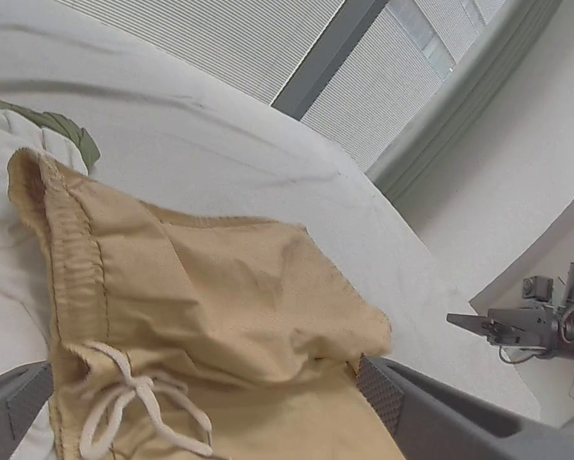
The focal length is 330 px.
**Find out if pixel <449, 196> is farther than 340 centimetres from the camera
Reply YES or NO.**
NO

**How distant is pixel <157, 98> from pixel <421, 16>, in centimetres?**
Estimated: 147.0 centimetres.

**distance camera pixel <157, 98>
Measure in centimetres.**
I'd say 56.6 centimetres.

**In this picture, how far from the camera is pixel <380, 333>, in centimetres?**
Looks like 44.0 centimetres.

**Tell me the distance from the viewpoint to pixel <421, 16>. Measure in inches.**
Approximately 55.4 inches.

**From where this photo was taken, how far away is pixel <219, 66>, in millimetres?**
Close to 1228 millimetres.

